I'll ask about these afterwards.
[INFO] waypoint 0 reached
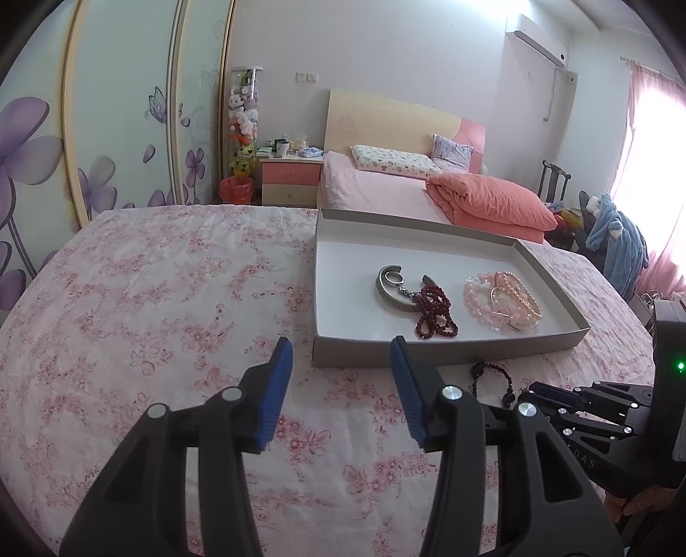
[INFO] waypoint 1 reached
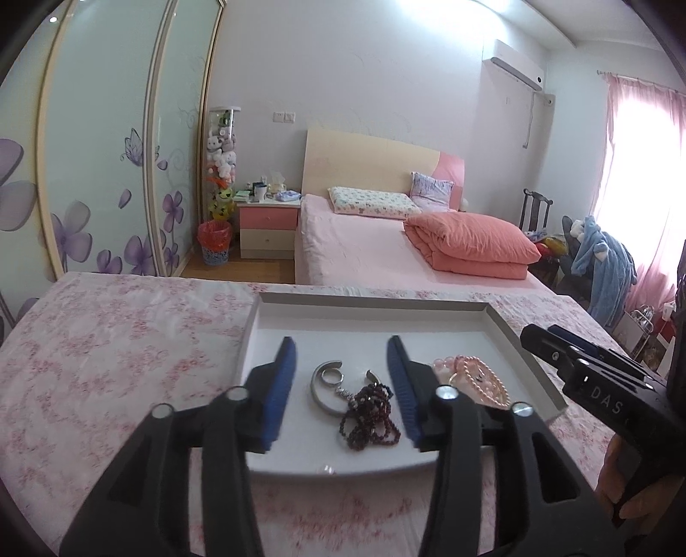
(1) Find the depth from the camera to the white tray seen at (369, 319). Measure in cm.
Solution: 32.4 cm
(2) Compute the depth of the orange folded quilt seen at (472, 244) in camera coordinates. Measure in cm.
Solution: 114.0 cm
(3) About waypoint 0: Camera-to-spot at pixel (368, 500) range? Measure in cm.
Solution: 11.2 cm
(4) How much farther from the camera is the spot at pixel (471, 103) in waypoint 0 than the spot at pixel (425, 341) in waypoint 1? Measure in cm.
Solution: 150.8 cm
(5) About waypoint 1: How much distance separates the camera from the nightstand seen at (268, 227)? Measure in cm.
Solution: 185.0 cm
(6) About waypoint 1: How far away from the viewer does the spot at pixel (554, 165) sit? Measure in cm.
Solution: 200.9 cm
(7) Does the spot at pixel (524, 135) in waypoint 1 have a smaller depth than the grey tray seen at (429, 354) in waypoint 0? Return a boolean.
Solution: False
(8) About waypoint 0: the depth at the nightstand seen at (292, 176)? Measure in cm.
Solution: 179.7 cm
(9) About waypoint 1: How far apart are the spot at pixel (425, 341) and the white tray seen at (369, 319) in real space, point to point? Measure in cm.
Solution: 7.5 cm
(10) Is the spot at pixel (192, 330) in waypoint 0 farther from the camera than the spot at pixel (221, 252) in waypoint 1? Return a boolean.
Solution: False
